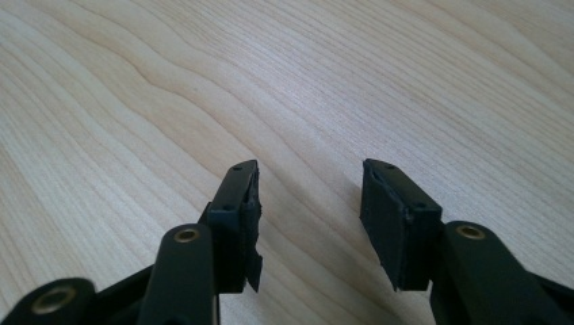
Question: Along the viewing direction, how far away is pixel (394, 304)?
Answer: 10.2cm

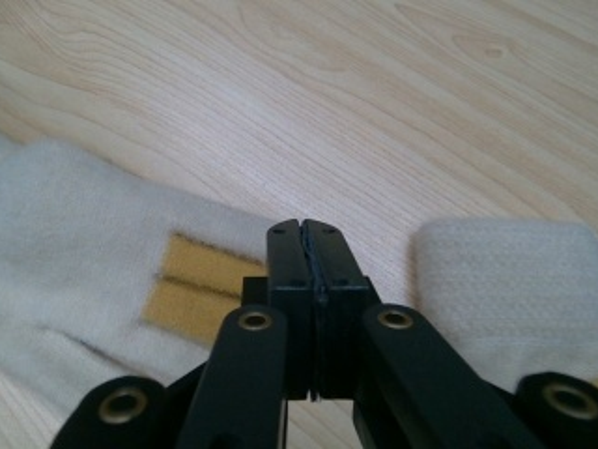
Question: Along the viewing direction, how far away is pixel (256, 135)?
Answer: 20.3cm

